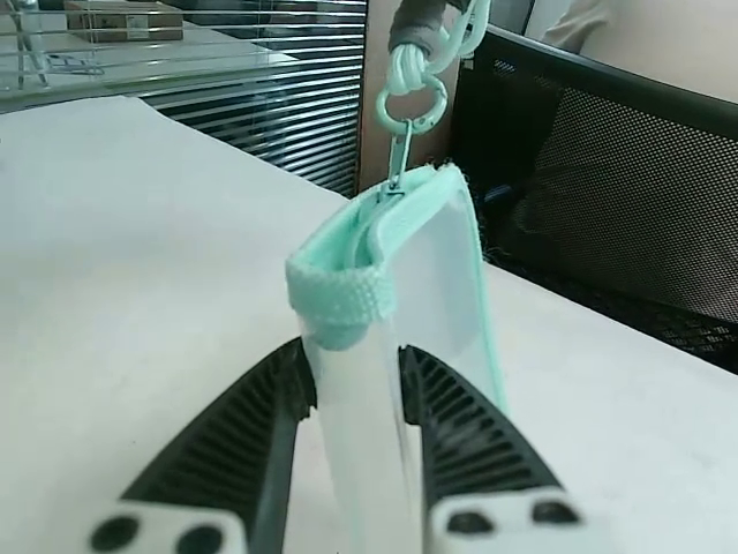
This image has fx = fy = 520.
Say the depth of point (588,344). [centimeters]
40.9 centimeters.
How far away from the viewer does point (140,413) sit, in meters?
0.297 meters.
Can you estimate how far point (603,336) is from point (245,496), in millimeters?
398 millimeters.
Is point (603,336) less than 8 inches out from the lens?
Nope.
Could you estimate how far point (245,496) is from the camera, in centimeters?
8.2 centimeters.
